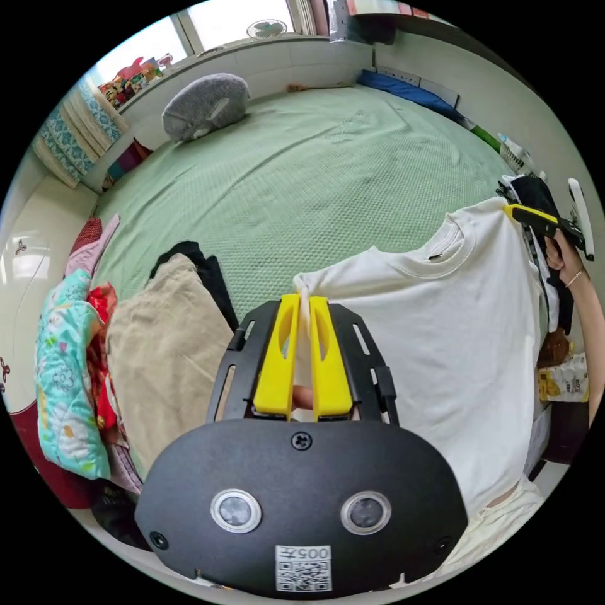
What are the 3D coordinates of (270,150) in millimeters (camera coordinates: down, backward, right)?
(-429, -368, -96)

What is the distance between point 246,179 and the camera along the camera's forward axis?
33.8 centimetres

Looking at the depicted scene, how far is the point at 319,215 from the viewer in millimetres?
289

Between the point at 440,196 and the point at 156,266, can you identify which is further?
the point at 440,196

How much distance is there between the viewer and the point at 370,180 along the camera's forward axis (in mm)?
298

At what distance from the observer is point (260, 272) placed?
0.902 feet

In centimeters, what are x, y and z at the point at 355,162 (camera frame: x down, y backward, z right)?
(-33.0, -31.6, 11.4)

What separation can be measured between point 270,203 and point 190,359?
30.0cm

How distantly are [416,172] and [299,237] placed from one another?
341 millimetres

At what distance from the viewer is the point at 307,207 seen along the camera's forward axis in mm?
296

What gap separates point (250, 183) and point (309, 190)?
0.472ft

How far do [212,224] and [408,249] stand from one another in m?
0.372

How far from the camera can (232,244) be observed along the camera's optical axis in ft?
0.957

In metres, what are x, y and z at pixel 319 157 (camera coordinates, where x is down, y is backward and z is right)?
(-0.356, -0.335, 0.032)

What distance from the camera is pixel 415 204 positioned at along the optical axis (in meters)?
0.278

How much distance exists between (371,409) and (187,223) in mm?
462

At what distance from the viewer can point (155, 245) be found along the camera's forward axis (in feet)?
1.112

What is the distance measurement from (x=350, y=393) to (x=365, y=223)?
0.291m

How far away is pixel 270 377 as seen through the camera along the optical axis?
0.072m

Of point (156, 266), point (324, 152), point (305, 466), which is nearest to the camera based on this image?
point (305, 466)

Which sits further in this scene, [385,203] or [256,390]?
[385,203]

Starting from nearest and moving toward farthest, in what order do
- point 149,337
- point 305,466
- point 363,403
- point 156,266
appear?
point 305,466, point 363,403, point 149,337, point 156,266

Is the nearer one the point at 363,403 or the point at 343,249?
the point at 363,403
